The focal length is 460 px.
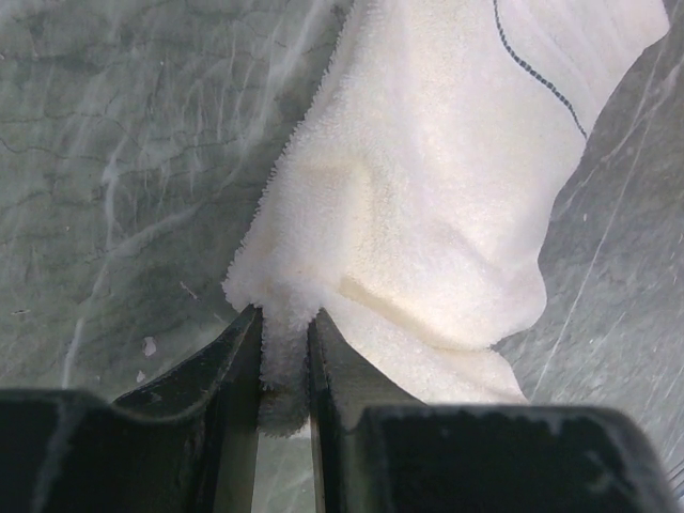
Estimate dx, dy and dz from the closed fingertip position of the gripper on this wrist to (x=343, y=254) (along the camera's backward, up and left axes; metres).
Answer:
(-0.009, 0.019, -0.018)

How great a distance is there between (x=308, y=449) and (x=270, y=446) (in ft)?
0.069

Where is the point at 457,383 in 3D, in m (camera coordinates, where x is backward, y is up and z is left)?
(-0.189, -0.051, -0.046)

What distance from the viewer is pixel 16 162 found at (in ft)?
0.368

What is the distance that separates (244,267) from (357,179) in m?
0.048

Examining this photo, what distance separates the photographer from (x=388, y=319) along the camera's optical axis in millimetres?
176

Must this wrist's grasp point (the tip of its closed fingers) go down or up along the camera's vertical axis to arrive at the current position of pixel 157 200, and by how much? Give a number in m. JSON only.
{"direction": "up", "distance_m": 0.035}

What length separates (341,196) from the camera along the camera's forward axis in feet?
0.492

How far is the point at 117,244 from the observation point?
13.3cm

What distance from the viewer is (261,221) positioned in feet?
0.506

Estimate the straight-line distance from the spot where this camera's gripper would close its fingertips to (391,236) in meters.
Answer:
0.047

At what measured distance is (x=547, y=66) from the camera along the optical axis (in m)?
0.199

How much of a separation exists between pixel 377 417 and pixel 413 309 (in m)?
0.150

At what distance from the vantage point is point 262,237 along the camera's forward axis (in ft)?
0.497

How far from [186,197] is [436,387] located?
0.385ft

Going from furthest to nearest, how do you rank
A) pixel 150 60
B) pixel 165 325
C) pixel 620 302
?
pixel 620 302, pixel 165 325, pixel 150 60

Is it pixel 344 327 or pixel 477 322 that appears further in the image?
pixel 477 322

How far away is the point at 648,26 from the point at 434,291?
176mm

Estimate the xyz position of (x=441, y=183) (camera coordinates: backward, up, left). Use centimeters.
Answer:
(-18.0, 2.8, -3.8)

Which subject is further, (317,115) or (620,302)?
(620,302)

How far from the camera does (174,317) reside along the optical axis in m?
0.150

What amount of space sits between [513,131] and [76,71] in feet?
0.534

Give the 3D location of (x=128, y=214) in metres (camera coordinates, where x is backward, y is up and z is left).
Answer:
(-0.132, 0.013, 0.063)

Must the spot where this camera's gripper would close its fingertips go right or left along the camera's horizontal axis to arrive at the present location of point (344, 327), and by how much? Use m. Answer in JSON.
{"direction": "right", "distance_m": 0.018}

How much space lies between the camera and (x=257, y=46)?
0.466 ft

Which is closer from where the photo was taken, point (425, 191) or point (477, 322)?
point (425, 191)

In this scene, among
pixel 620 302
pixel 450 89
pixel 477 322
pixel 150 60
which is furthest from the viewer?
pixel 620 302
